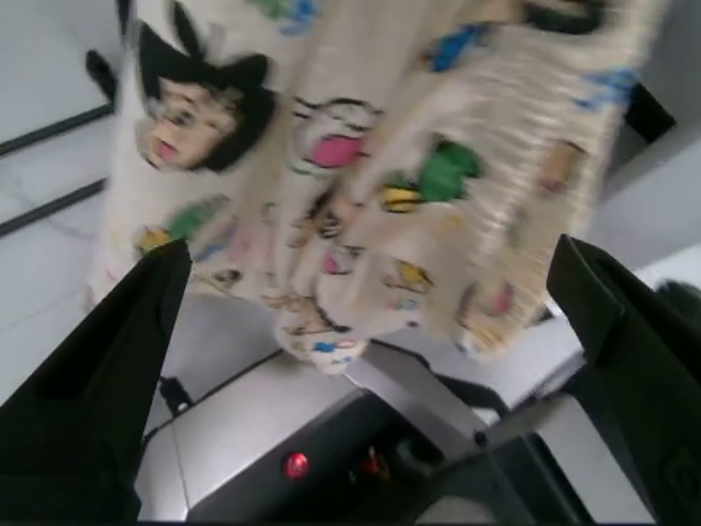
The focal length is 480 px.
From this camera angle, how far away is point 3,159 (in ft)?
2.664

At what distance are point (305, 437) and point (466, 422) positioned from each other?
0.708 feet

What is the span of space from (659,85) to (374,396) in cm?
122.4

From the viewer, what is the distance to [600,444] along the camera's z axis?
1.289 feet

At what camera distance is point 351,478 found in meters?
0.580

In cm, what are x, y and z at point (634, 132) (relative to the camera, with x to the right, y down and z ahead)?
(81.1, -37.3, 137.9)

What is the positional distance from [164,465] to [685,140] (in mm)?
765

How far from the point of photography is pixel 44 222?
797 mm

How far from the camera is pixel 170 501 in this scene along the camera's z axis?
0.478m

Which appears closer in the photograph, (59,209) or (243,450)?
(243,450)

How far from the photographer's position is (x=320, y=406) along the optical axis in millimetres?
571

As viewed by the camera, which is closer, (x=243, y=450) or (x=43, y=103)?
(x=243, y=450)

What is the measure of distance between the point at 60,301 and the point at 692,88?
1.482 meters

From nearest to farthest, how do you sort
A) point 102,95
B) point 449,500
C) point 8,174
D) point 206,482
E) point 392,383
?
1. point 449,500
2. point 206,482
3. point 392,383
4. point 8,174
5. point 102,95

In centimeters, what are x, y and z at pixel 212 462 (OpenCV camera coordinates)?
(-14.9, 21.6, 50.7)

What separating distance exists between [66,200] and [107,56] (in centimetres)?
34.4

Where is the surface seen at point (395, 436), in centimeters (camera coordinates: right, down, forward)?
(5.8, 22.4, 61.5)

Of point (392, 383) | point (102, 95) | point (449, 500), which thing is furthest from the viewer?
point (102, 95)

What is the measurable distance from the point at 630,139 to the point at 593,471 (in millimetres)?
1235

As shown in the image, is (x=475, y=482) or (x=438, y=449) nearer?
(x=475, y=482)

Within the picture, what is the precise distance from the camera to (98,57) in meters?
0.920

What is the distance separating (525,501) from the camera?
380 millimetres

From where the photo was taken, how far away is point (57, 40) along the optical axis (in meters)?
0.934
